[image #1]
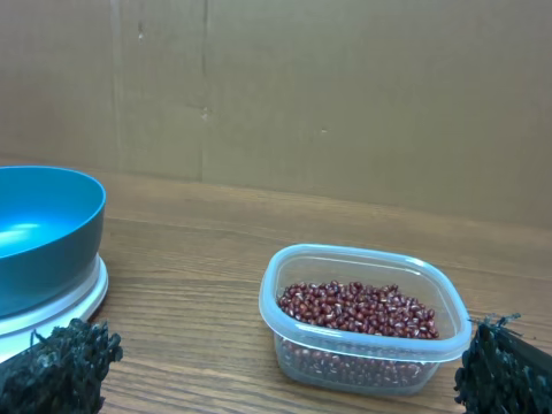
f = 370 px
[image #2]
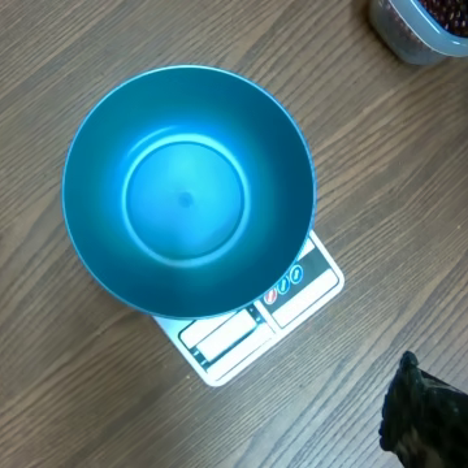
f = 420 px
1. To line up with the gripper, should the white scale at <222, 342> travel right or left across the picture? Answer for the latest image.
Left
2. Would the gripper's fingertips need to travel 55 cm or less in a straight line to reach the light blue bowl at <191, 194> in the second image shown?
Yes
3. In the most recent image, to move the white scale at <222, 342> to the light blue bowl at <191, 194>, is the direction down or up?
Up
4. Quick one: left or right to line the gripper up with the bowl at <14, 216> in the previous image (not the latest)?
Left
